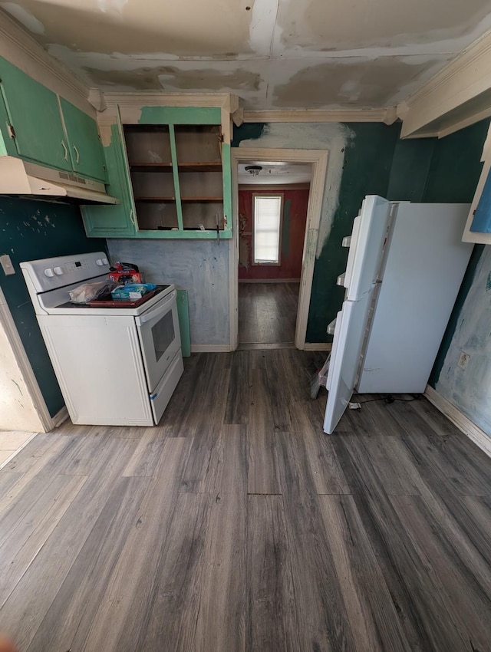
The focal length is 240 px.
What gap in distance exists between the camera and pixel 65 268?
1734 mm

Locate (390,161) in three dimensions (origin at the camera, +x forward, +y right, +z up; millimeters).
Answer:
(2258, 1365, 1553)

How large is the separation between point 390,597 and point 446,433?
4.03 feet

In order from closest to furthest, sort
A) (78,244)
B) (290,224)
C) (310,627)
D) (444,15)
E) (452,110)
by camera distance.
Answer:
(310,627)
(444,15)
(452,110)
(78,244)
(290,224)

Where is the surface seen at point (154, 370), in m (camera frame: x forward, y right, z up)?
(1.77, -0.67, -0.33)

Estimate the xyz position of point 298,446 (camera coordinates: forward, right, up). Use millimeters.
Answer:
(1666, 366, -841)

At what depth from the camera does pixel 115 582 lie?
40.2 inches

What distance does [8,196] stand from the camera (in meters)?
1.43

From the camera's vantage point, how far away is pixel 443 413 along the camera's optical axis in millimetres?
1928

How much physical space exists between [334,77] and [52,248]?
233 centimetres

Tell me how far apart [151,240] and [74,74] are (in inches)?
46.7

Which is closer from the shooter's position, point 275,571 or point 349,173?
point 275,571

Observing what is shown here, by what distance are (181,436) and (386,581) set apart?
132 centimetres

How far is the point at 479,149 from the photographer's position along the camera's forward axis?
5.48ft

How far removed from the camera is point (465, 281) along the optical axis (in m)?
1.82

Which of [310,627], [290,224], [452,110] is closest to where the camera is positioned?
[310,627]

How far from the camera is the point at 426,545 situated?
45.0 inches

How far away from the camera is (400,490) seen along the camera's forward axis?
1.38 metres

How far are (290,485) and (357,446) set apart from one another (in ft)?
1.91

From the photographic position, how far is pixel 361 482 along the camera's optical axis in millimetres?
1429

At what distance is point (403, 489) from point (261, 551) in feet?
2.91

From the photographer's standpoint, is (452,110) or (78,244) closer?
(452,110)

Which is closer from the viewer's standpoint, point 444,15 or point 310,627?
point 310,627
